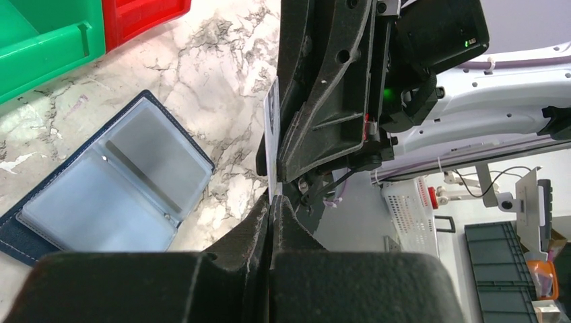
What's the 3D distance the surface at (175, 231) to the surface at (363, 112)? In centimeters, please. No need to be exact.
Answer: 19
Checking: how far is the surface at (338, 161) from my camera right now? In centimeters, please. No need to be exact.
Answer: 49
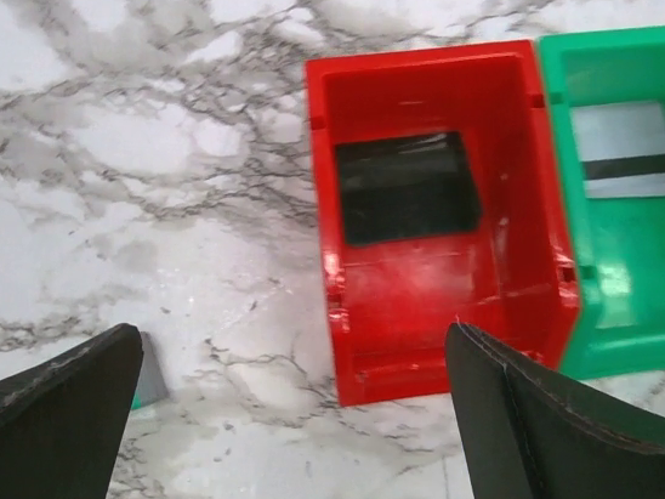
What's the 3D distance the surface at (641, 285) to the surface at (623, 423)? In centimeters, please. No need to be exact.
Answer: 29
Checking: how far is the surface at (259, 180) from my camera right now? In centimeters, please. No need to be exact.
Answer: 34
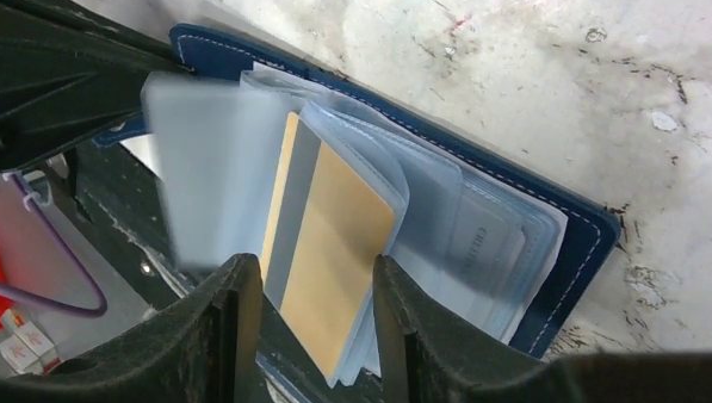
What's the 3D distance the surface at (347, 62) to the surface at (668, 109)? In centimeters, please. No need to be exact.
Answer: 9
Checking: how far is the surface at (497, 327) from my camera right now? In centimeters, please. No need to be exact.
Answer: 16
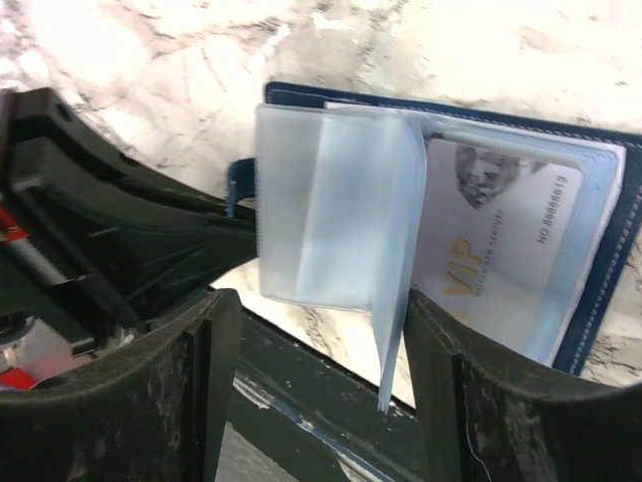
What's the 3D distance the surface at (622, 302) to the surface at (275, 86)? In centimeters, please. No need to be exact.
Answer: 17
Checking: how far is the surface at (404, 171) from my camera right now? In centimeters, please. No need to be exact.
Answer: 16
